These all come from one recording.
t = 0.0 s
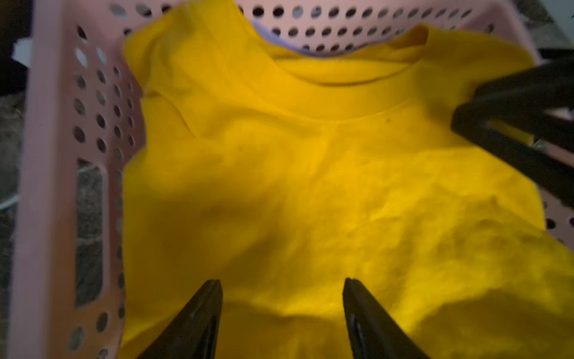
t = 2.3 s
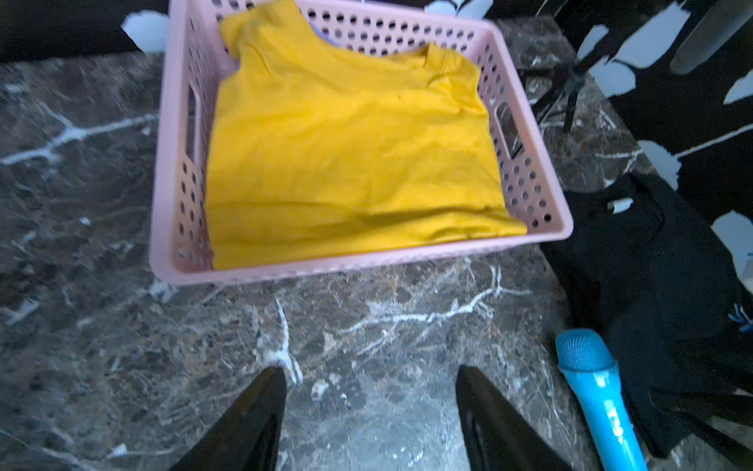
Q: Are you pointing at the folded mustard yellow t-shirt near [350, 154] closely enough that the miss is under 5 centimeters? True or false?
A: true
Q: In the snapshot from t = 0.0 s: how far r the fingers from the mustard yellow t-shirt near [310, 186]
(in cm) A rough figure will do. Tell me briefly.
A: From the end effector fingertips to the mustard yellow t-shirt near [310, 186] it is 6 centimeters.
